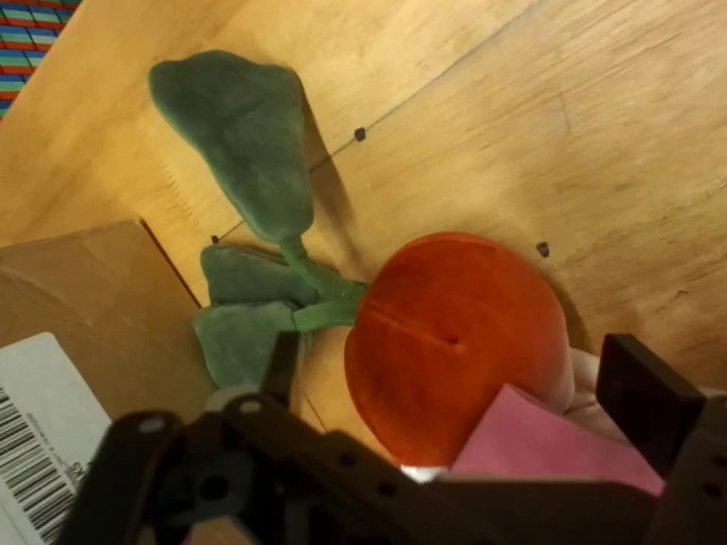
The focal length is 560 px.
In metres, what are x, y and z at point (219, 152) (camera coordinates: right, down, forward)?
(-0.051, -0.043, 0.196)

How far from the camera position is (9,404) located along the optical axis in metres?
0.21

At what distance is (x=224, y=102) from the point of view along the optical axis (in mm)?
201

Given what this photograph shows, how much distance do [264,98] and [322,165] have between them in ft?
0.13

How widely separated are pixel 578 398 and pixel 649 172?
0.09 m

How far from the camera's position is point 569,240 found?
8.10 inches

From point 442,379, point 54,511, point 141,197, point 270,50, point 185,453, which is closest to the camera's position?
point 185,453

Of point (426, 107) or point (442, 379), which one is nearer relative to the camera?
point (442, 379)

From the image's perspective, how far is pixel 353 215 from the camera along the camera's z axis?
0.24m

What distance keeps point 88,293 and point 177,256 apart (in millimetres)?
55

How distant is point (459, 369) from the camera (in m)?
0.17

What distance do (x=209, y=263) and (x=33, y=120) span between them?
15.5 cm

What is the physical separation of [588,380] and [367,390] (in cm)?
8.7

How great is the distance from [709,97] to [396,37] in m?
0.11

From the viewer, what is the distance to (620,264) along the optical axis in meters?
0.20

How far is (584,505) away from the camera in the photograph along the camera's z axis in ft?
0.30

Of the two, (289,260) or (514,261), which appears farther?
(289,260)

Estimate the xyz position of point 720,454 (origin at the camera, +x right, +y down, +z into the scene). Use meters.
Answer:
(0.060, 0.031, 0.095)

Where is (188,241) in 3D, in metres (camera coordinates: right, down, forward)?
(-0.094, -0.017, 0.295)

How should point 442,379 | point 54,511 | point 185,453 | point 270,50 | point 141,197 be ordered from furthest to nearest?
point 141,197 > point 270,50 > point 54,511 > point 442,379 > point 185,453

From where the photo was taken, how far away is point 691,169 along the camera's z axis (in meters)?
0.18

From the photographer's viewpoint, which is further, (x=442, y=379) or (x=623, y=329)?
(x=623, y=329)

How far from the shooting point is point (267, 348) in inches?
10.11
